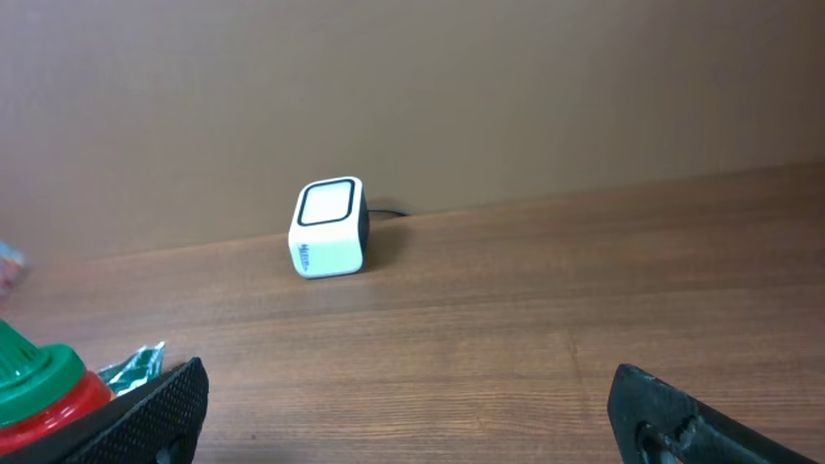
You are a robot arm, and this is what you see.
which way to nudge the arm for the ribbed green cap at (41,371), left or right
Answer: left
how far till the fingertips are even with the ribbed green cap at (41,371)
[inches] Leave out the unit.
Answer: 4.8
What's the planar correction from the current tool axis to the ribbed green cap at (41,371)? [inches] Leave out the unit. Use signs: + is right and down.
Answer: (-8.9, 4.5)
